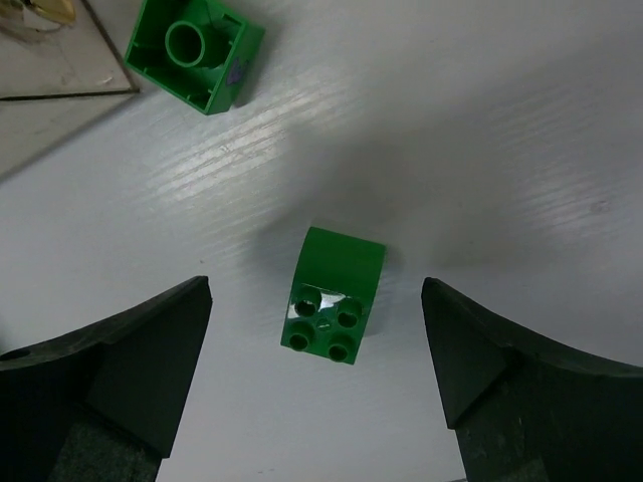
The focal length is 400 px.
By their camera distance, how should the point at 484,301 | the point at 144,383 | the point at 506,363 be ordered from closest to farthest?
the point at 506,363 → the point at 144,383 → the point at 484,301

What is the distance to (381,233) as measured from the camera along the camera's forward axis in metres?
0.159

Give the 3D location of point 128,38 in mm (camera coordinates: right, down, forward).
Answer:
(-76, -75, 146)

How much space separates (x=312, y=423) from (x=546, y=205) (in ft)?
0.492

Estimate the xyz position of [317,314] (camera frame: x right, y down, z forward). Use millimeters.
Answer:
(-5, 30, 154)

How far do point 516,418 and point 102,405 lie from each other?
0.083 meters

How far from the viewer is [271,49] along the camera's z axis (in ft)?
0.463

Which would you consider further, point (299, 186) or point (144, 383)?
point (299, 186)

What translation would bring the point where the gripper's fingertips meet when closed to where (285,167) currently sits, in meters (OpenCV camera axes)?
(-0.012, -0.047, 0.007)

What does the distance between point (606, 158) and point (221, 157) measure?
14.2 cm

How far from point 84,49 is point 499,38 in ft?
0.458

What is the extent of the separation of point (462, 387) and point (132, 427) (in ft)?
0.274

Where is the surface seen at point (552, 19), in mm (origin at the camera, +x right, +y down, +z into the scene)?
(71, -70, 125)

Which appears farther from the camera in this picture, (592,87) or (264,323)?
(264,323)

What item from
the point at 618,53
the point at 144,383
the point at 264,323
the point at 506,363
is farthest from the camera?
the point at 264,323

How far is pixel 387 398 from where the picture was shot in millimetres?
188

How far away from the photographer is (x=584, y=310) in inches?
6.20

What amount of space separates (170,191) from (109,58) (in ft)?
0.175

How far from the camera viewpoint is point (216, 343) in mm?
192

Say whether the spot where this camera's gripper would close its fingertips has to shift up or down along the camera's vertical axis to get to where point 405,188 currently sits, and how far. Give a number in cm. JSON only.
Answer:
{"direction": "up", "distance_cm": 3.8}

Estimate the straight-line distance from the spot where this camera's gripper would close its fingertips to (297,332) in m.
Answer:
0.021

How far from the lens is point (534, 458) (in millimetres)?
71

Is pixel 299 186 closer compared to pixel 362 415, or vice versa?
pixel 299 186

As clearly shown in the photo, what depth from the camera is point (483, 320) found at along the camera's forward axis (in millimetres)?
100

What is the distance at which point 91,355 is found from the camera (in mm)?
78

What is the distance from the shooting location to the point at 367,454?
203mm

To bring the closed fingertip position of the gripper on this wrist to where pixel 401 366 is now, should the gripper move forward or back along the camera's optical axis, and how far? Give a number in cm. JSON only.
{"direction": "forward", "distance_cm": 3.1}
